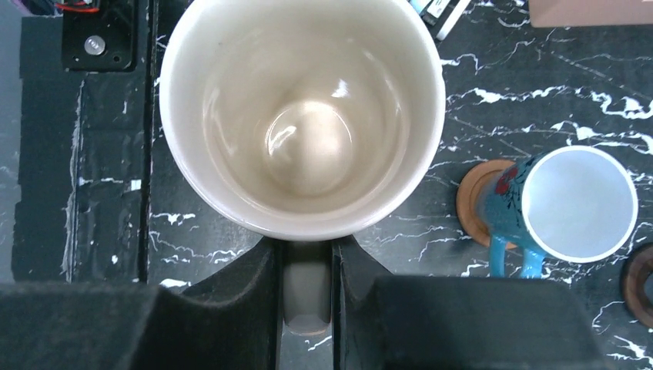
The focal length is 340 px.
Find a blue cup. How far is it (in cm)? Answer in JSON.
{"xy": [556, 206], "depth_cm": 26.3}
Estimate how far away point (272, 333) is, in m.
0.091
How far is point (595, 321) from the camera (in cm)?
33.5
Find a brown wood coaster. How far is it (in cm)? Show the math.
Location: (637, 267)
Opposite edges: (636, 250), (636, 317)
Size in pixels = 317 - 250 = 67 px
Real size ≈ 6.7 cm
Depth = focal length · real size / size in pixels = 340 · 6.7 / 67 = 34.0 cm
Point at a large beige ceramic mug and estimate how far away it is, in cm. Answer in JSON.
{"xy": [303, 92], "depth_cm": 15.1}
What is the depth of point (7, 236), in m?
0.319
